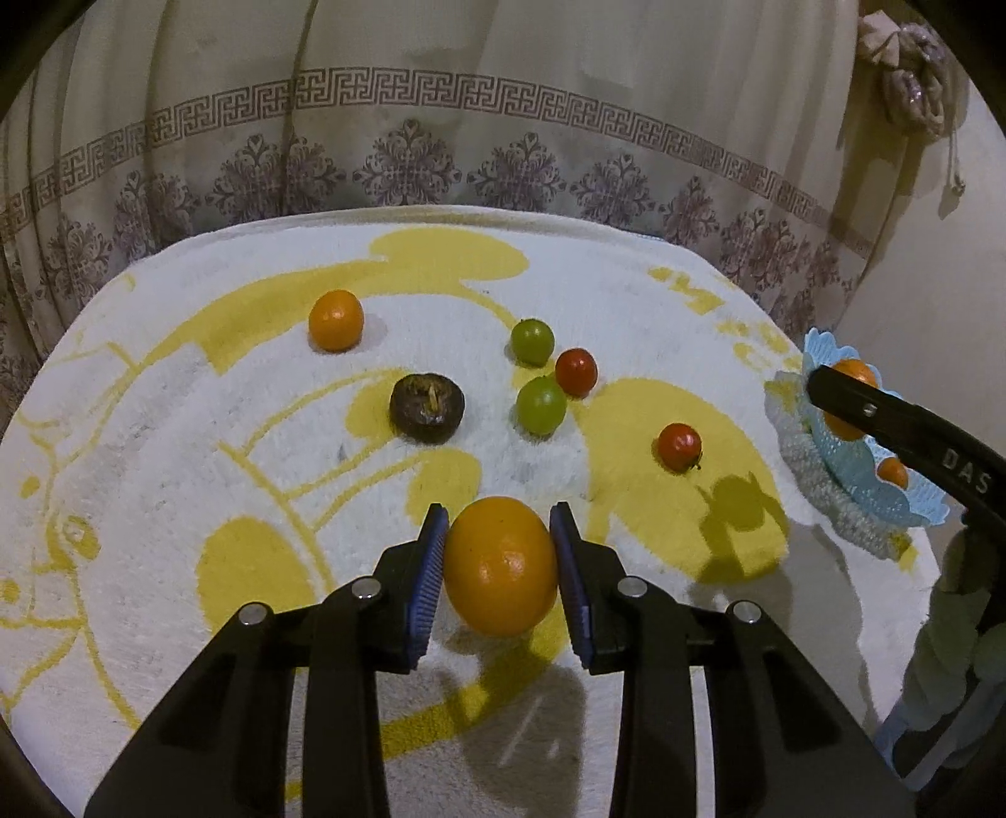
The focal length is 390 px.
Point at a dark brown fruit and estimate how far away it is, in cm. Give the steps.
Pixel: (426, 408)
Opposite edges: (389, 402), (463, 413)
Size in the image = √((463 − 389)² + (413 − 402)²) = 75 px
Physical size ≈ 3.9 cm
Distance = focal length × physical size / size in the image = 390 × 3.9 / 75 = 20.3 cm
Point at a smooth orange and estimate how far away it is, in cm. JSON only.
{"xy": [502, 565], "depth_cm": 10.0}
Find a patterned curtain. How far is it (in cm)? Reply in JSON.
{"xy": [441, 126], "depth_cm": 38.2}
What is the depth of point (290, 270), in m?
0.280
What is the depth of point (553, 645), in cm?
13.7
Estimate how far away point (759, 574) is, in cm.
16.6
